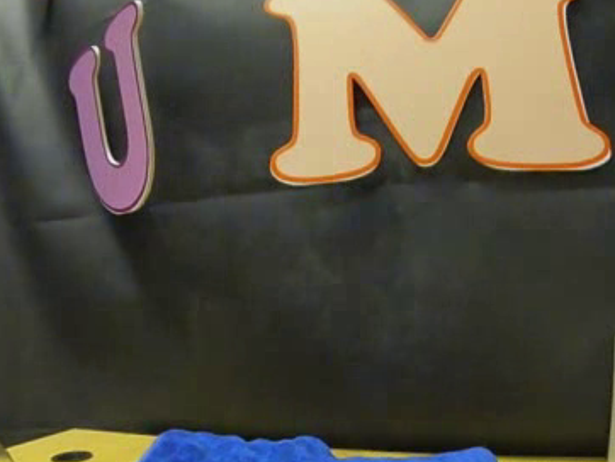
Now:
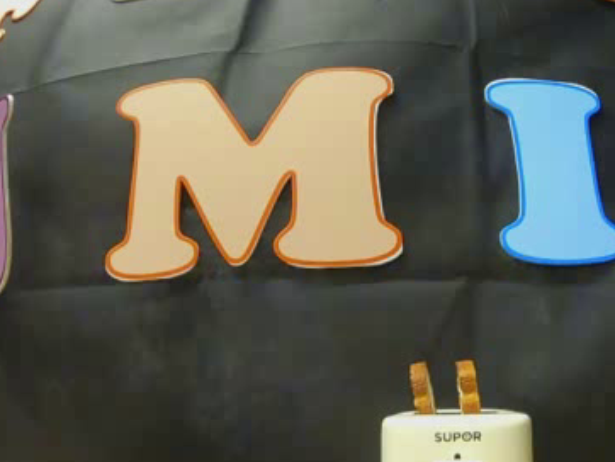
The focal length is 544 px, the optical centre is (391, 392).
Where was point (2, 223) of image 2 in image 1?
[140, 133]
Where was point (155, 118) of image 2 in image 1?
[312, 15]
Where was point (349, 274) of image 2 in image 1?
[553, 179]
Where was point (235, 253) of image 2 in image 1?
[423, 154]
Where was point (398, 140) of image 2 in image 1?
[591, 43]
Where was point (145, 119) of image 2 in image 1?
[300, 17]
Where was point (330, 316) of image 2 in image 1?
[536, 227]
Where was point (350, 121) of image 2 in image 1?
[538, 21]
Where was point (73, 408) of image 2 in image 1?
[235, 333]
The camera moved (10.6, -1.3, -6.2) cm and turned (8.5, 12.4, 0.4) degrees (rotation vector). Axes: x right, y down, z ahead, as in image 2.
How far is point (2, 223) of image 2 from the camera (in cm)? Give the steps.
Same point in image 1: (140, 133)
Lens distortion: too large to triangulate
Depth by eye ≈ 55.1 cm
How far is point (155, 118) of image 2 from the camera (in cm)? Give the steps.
Same point in image 1: (312, 15)
Lens distortion: too large to triangulate
Depth by eye ≈ 60.6 cm
